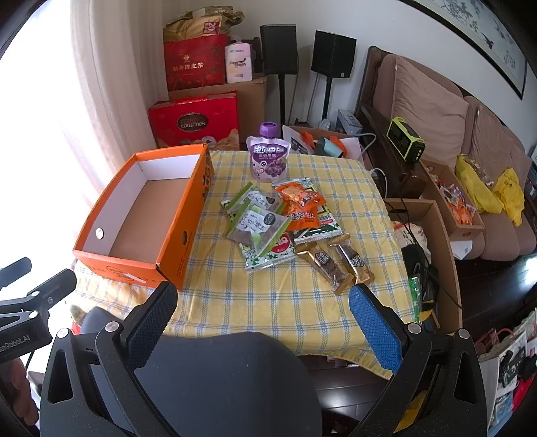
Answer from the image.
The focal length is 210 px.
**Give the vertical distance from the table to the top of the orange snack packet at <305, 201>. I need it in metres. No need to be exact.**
0.03

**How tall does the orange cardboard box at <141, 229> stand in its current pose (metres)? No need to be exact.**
0.08

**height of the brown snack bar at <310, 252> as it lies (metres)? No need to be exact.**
0.02

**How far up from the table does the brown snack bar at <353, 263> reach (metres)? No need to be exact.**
0.02

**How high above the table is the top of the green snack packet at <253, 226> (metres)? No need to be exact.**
0.05

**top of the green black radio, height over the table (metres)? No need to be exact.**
0.07

